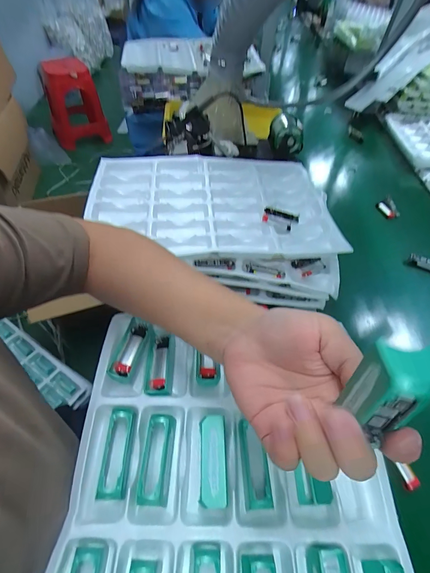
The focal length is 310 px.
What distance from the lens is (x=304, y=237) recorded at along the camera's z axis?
563mm

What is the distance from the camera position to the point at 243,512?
286 millimetres

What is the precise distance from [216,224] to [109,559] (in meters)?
0.47

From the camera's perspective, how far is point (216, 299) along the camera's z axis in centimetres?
28.4

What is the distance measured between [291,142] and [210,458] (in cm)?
70.3

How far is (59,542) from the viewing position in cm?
26.0

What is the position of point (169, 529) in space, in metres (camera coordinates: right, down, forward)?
(-0.040, 0.213, 0.268)

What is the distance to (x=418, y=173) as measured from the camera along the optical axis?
36.62 inches

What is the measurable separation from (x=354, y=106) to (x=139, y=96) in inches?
31.04

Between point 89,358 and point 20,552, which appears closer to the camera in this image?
point 20,552

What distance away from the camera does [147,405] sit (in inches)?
13.12

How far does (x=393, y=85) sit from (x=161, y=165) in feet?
3.17

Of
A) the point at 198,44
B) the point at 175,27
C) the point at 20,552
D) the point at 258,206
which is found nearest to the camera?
the point at 20,552

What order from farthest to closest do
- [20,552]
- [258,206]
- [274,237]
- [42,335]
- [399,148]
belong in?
[42,335] → [399,148] → [258,206] → [274,237] → [20,552]

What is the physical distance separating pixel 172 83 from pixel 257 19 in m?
0.59

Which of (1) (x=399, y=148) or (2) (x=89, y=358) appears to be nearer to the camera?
(1) (x=399, y=148)

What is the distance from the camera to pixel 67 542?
25.9 cm

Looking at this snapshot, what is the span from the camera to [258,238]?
0.56 metres

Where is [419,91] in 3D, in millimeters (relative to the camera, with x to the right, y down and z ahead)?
(722, -685, 1079)

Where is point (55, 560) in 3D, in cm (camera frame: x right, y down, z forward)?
(-13.1, 22.6, 25.2)

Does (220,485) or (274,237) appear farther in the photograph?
(274,237)

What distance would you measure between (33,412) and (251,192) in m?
0.53

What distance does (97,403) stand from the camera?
33.3 centimetres
